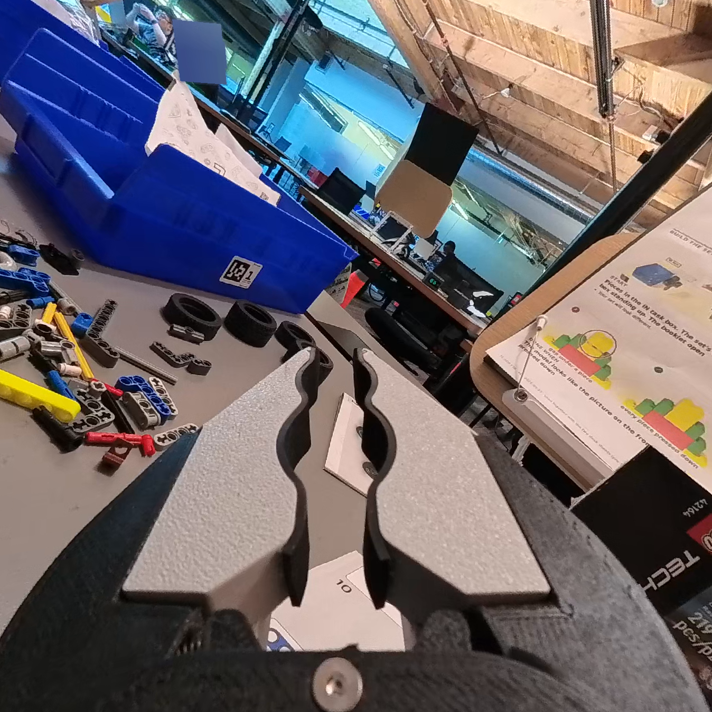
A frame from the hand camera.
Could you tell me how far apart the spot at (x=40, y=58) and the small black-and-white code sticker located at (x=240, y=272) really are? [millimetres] 240 millimetres.
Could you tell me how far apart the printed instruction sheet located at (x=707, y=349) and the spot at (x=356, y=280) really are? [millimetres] 3284 millimetres.
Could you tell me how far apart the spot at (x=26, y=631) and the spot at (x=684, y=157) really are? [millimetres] 941 millimetres.
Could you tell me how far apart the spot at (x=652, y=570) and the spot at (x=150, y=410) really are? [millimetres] 294 millimetres.
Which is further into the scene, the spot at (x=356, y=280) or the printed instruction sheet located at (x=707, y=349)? The spot at (x=356, y=280).
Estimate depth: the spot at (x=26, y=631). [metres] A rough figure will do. 0.05 metres.
